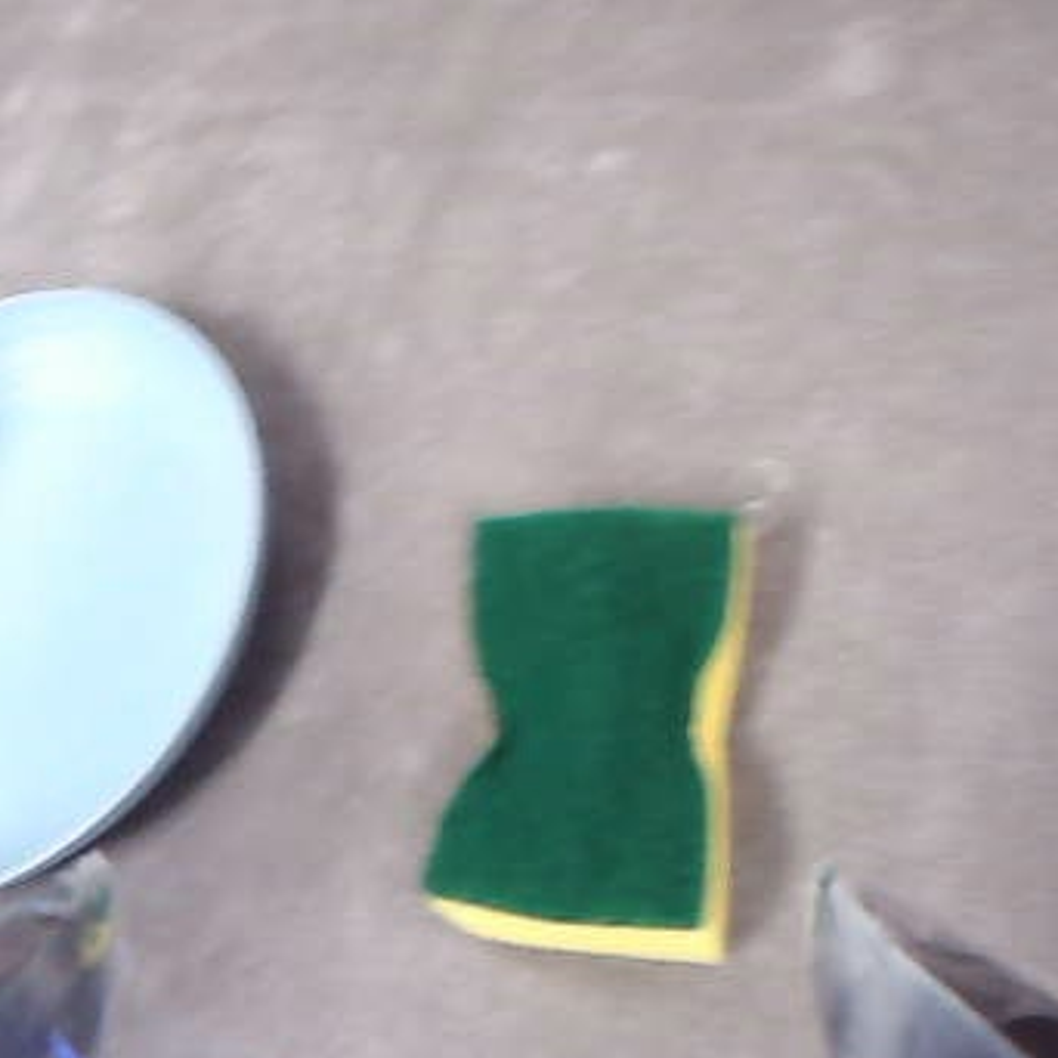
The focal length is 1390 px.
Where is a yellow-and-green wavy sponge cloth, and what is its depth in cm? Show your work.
Pixel: (595, 725)
Opposite edges: (574, 951), (606, 507)
Size in pixels = sqrt((606 - 574)**2 + (951 - 507)**2) = 445 px
Real size ~ 10.5 cm
Distance from the camera = focal length * real size / size in pixels = 1390 * 10.5 / 445 = 32.8 cm
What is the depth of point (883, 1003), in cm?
11.4
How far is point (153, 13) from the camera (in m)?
0.528
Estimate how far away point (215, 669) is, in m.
0.372
